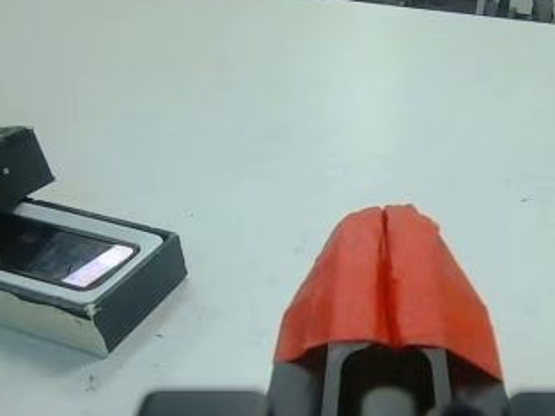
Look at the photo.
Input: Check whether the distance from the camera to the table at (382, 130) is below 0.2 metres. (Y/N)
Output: N
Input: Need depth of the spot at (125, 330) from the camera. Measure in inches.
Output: It's about 7.7 inches away.
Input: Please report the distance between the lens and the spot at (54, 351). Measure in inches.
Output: Roughly 7.6 inches from the viewpoint.
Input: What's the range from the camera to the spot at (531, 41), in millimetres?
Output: 547 millimetres from the camera.
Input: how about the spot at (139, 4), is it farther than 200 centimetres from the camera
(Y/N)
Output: N
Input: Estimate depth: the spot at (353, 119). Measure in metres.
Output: The camera is 0.371 metres from the spot at (353, 119).
